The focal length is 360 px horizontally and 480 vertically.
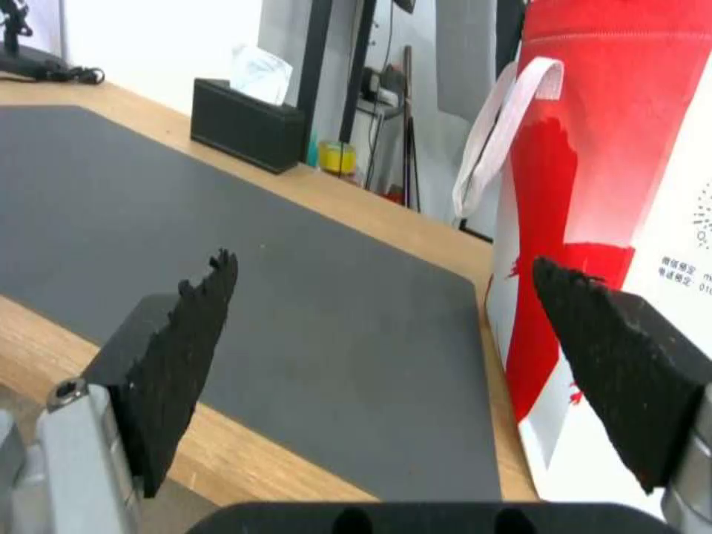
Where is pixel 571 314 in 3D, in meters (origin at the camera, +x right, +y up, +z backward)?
(0.066, -0.011, -0.110)

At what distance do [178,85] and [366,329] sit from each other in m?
0.792

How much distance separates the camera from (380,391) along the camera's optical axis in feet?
1.170

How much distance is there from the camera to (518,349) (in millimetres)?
342

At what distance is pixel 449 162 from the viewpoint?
2951 millimetres

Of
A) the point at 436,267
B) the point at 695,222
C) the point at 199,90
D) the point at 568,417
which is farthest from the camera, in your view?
the point at 199,90

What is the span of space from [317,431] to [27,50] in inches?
38.88

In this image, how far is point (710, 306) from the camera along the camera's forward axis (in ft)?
0.790

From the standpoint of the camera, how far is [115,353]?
0.081 metres

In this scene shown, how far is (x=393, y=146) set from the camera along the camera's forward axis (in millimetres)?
3001

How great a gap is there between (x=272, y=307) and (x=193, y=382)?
12.00 inches

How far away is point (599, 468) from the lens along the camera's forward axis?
0.921ft

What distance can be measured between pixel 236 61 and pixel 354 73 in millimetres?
810

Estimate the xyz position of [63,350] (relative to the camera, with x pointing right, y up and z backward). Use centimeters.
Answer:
(-23.2, -5.0, -28.4)

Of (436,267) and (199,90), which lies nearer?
(436,267)

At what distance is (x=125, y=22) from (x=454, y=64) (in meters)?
1.463

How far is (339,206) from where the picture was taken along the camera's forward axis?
0.695 metres

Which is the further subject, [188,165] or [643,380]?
[188,165]

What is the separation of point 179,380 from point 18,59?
3.150ft

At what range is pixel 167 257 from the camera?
409mm

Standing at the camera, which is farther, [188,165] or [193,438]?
[188,165]

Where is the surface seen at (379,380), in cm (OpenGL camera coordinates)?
(2.4, -8.7, -36.7)

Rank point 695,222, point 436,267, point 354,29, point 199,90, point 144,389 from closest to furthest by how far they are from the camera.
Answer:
point 144,389 → point 695,222 → point 436,267 → point 199,90 → point 354,29
